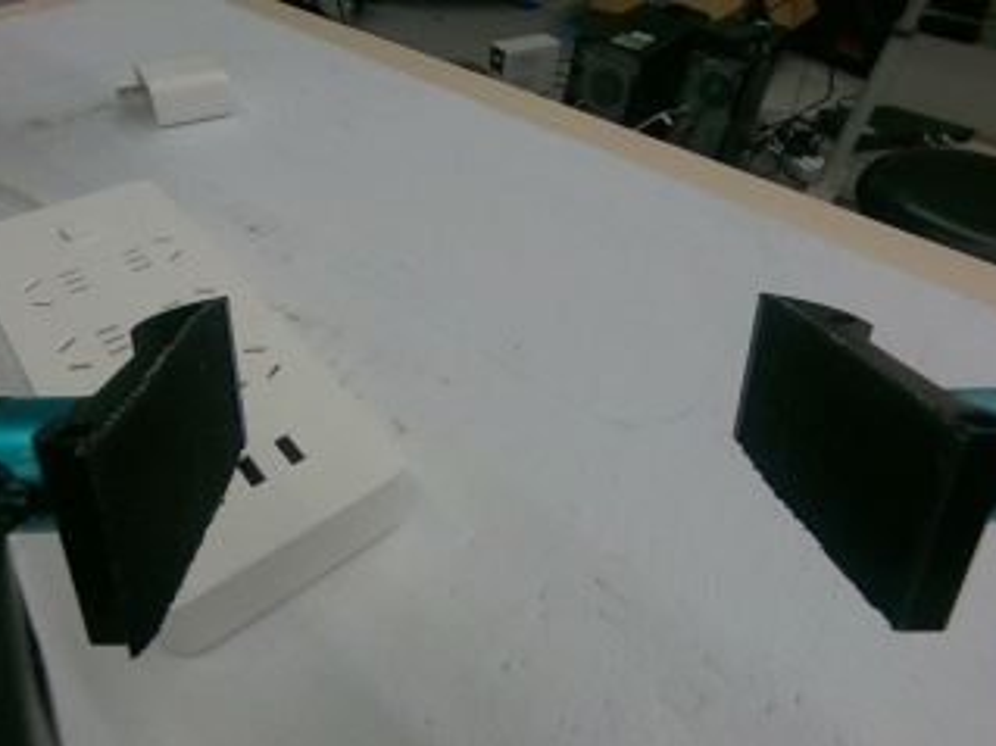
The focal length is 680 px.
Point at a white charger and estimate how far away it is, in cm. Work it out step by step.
Position in the image: (185, 88)
Edges: (171, 60), (182, 122)
Size in pixels = sqrt((182 - 171)**2 + (122 - 60)**2) = 63 px
True size ~ 3.8 cm
Depth = focal length * true size / size in pixels = 680 * 3.8 / 63 = 41.0 cm
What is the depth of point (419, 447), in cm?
25.8
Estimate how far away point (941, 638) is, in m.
0.216
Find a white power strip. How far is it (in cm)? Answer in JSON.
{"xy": [104, 257], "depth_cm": 28.3}
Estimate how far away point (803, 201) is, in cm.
41.7
